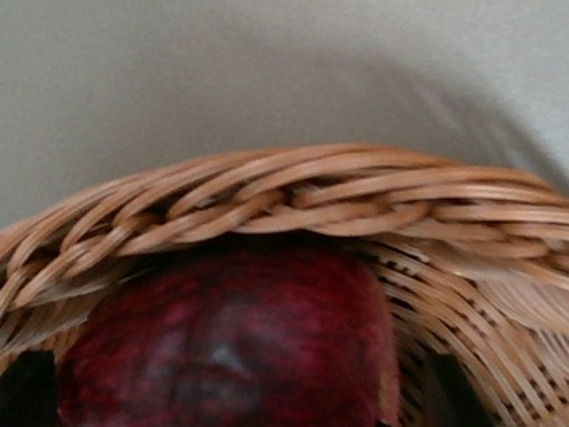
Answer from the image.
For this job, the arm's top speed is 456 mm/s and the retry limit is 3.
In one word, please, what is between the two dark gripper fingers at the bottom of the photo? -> Apple
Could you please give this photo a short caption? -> Red apple in a wicker basket
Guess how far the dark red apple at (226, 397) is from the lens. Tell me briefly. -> The distance from the camera to the dark red apple at (226, 397) is 12.8 cm.
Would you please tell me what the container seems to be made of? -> It seems to be made of woven wicker.
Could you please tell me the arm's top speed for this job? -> 456 mm/s
